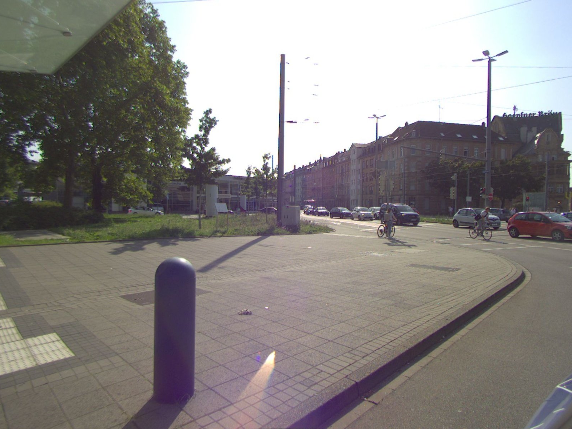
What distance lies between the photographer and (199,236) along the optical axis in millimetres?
14518

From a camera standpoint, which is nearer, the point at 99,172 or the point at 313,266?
the point at 313,266

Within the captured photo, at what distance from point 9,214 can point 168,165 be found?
14.8 metres

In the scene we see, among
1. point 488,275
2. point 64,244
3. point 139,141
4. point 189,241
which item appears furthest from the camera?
point 139,141

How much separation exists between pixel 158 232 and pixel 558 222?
19.2 m

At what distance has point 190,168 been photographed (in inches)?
665

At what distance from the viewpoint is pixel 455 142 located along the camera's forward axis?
245 feet

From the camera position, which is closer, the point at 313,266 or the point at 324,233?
the point at 313,266

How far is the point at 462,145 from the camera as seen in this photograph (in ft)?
246

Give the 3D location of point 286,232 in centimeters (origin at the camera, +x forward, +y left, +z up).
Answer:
(1794, -4, -90)

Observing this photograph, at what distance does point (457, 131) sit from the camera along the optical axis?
7605cm

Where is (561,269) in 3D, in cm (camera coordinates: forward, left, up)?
(920, -707, -136)

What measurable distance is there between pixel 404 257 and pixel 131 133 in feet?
71.8

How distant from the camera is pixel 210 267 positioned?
843 centimetres

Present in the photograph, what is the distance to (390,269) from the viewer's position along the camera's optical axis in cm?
843

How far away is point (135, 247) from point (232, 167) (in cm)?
774

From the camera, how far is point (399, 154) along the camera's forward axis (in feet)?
253

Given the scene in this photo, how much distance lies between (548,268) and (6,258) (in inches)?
533

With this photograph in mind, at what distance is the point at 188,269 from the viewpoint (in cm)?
814

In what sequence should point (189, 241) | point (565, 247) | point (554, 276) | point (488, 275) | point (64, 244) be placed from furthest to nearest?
point (565, 247)
point (189, 241)
point (64, 244)
point (554, 276)
point (488, 275)

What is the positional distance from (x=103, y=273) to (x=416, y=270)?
694 cm

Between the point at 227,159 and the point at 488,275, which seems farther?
the point at 227,159

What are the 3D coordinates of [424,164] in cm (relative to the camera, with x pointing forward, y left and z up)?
(7296, -2840, 995)
